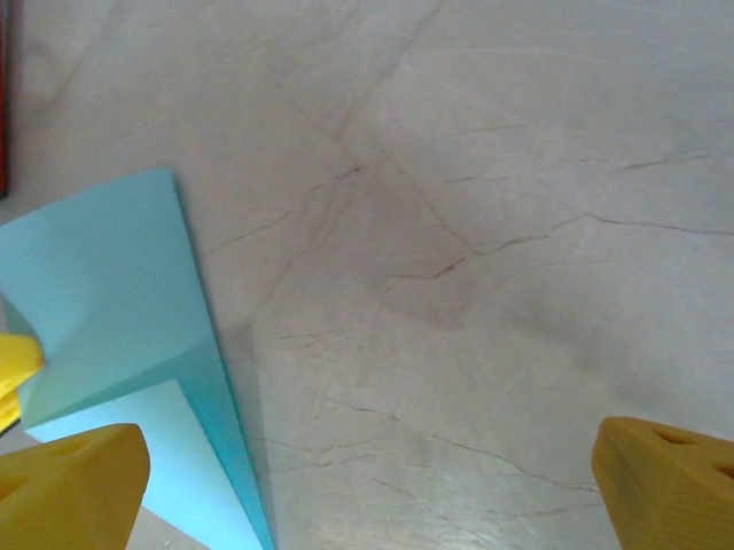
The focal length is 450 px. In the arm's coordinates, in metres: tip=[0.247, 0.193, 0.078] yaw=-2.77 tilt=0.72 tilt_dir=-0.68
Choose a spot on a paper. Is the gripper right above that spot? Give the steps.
Paper: at (100, 275)
Where the gripper would land: (447, 405)
Error right in the image ≈ -0.158 m
Error up in the image ≈ 0.054 m
Image right, in the arm's axes = (cos(yaw), sin(yaw)) = (cos(-2.77), sin(-2.77)) = (-0.932, -0.363)
Image up, in the arm's axes = (-sin(yaw), cos(yaw)) = (0.363, -0.932)
Move = error right × image right + error up × image up = -0.158 × (-0.932, -0.363) + 0.054 × (0.363, -0.932) = (0.167, 0.007) m
Target = tip + move = (0.247, 0.193) + (0.167, 0.007) = (0.414, 0.200) m
Length of the move = √(0.167² + 0.007²) = 0.167 m
Lined up (within 0.02 m)? 0.167 ≥ 0.02, so no
